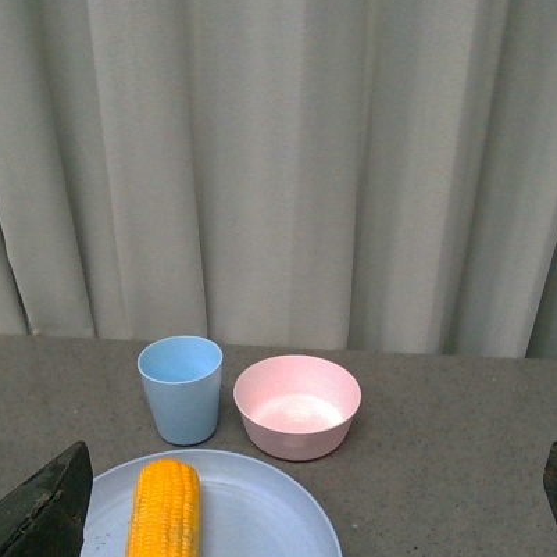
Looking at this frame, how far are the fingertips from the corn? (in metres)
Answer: 0.311
